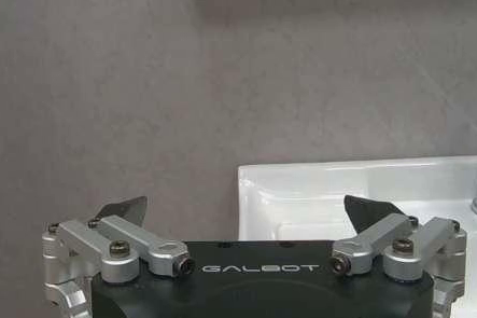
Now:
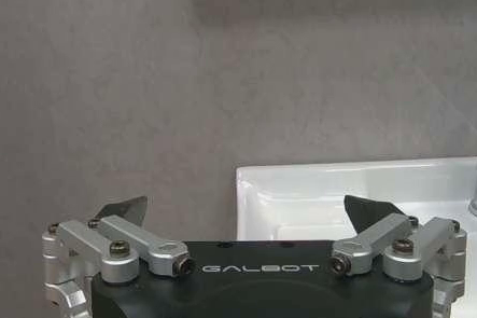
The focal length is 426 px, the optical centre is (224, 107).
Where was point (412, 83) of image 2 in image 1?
[414, 82]
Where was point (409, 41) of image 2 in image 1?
[411, 40]
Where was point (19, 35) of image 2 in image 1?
[21, 33]
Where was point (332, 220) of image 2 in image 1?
[332, 219]
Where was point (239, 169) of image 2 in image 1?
[241, 168]
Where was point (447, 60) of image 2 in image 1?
[449, 59]
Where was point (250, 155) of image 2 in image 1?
[251, 154]
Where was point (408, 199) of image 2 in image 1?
[409, 199]
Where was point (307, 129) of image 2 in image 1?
[308, 128]
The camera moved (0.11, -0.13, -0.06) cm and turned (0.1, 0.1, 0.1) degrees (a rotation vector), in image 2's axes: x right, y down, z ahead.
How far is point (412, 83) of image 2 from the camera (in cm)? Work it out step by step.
Match in image 1: (414, 82)
Lens distortion: small
With the camera's turn undone = (414, 82) rotated by (-0.1, -0.1, -0.1) degrees = (413, 82)
Shift in x = 413 - 412 = 1 px, too small to triangulate
Estimated depth ≈ 68.5 cm
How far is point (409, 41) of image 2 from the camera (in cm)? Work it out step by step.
Match in image 1: (411, 40)
Lens distortion: small
With the camera's turn undone = (411, 40) rotated by (-0.1, -0.1, -0.1) degrees = (410, 40)
Shift in x = 410 - 409 = 1 px, too small to triangulate
Estimated depth ≈ 66.7 cm
